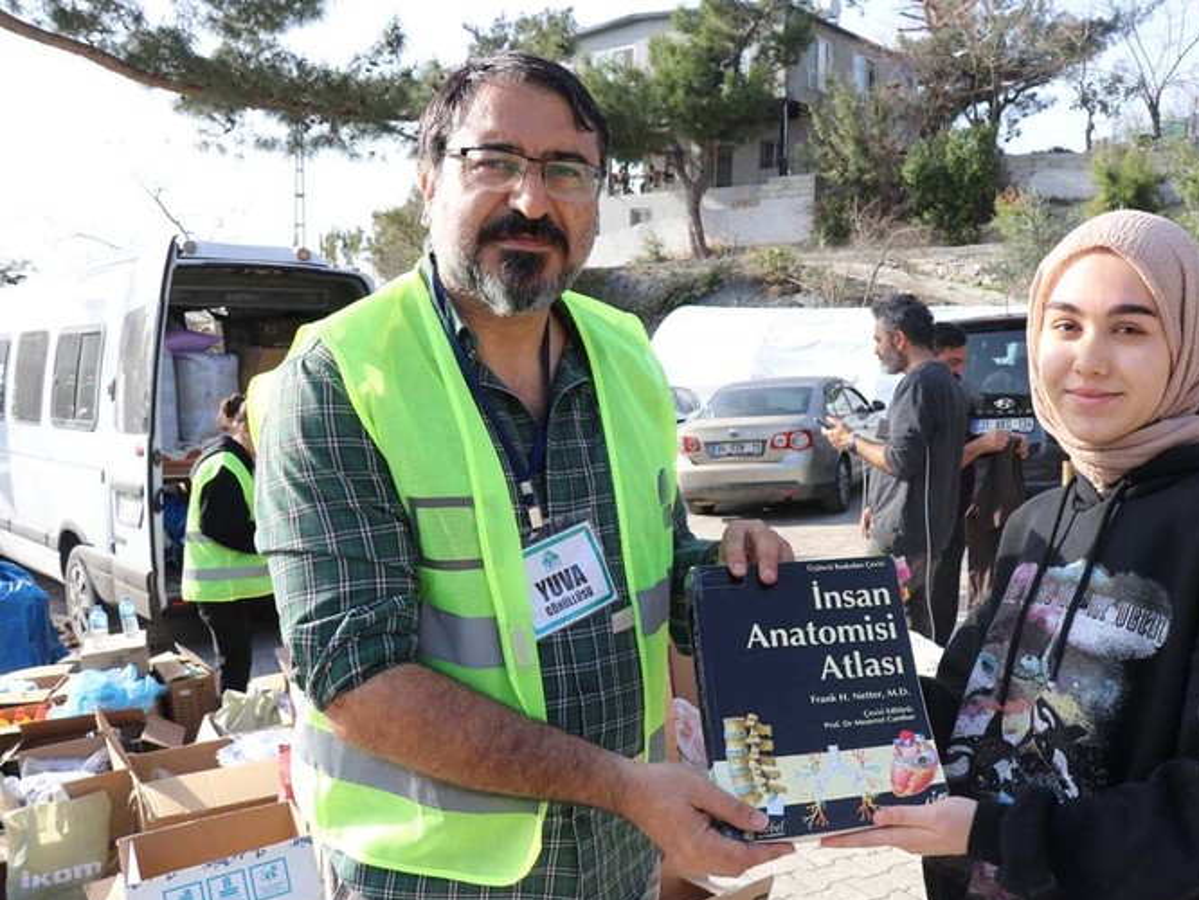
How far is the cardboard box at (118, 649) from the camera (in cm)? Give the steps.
Endpoints: (79, 652), (150, 652)
Real size ≈ 34.1 cm
Size in the image = 150 - 79 = 71 px
Focal length ≈ 1080 px
Depth = focal length * real size / size in the image = 1080 * 34.1 / 71 = 518.7 cm
